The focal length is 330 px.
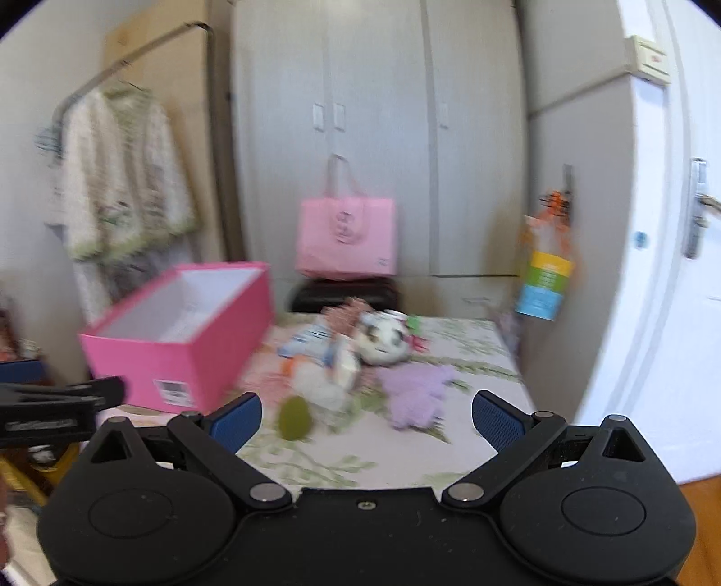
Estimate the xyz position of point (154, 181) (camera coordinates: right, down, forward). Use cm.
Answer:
(-81.5, -53.1, 102.7)

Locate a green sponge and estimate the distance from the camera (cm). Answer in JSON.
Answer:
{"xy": [295, 416], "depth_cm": 34.6}

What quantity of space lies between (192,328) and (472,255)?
3.265 feet

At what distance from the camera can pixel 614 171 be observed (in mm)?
520

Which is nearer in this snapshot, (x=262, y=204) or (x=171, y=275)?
(x=171, y=275)

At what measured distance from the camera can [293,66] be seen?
91.2cm

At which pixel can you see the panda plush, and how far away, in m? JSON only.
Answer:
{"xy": [383, 342], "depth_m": 0.442}

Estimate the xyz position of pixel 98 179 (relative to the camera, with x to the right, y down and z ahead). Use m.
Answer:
(-0.884, -0.466, 0.774)

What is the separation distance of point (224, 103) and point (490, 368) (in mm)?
1473

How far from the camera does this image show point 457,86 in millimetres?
928

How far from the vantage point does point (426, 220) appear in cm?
115.6

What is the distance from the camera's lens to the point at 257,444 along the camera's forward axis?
1.119 ft

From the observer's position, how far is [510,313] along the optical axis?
121.6 cm

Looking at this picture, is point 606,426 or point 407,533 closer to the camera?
point 407,533

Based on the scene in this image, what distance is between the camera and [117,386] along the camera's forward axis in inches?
6.28

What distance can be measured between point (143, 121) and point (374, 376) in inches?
49.79

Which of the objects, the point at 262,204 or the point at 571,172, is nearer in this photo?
the point at 571,172

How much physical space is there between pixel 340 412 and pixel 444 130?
1.025m

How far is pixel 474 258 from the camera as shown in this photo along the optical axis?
1211mm

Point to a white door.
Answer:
(695, 323)
